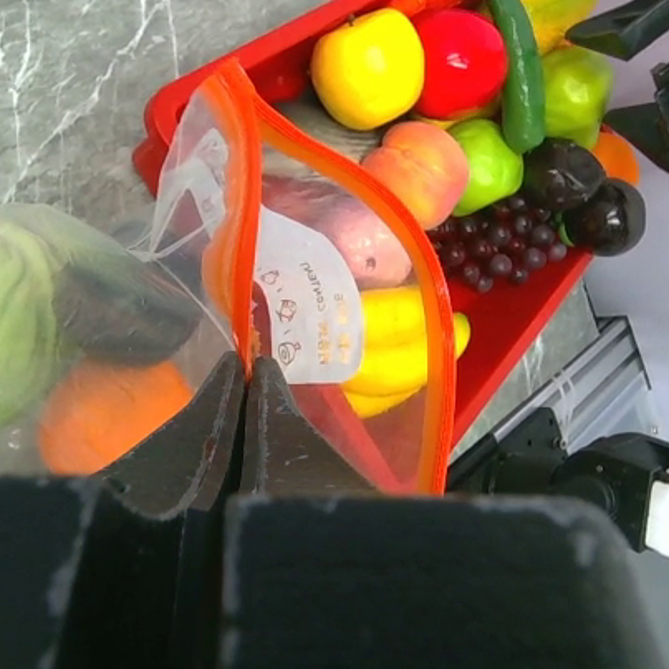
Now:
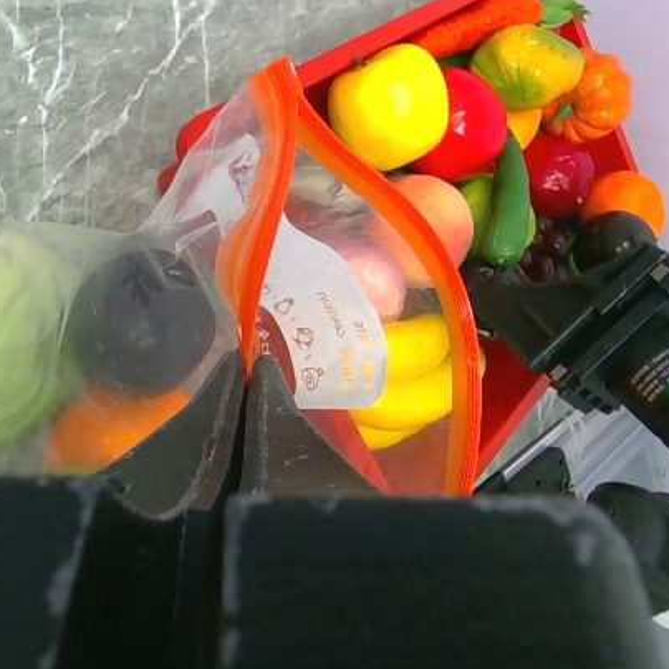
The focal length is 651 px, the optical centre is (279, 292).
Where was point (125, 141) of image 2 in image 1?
[97, 120]
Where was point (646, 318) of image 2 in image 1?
moved
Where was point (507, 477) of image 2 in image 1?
[498, 439]
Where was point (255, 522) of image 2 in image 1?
on the gripper
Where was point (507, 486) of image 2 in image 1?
[498, 447]
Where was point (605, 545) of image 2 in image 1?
on the gripper
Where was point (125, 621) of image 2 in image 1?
on the gripper
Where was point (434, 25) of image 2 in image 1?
out of view
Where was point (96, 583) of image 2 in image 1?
on the gripper
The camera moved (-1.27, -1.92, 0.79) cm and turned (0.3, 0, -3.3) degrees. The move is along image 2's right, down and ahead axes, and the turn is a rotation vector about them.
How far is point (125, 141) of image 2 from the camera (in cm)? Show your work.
Same point in image 1: (97, 120)
Lens distortion: small
With the camera's turn undone = (97, 120) rotated by (-0.3, 0, 3.3) degrees = (107, 113)
Shift in y = 113 - 141 = -28 px
Pixels from centre = 113 - 292 = -179 px
Depth = (focal length × move down - pixels from centre × move ahead) / shift = (651 × (-1.92) - (-179) × 0.79) / (-28) = (-1249.92 - (-141.41)) / (-28) = -1108.51 / (-28) = 39.6 cm
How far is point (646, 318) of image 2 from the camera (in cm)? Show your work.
Same point in image 1: it moved, so can't triangulate
Estimated depth ≈ 34.9 cm
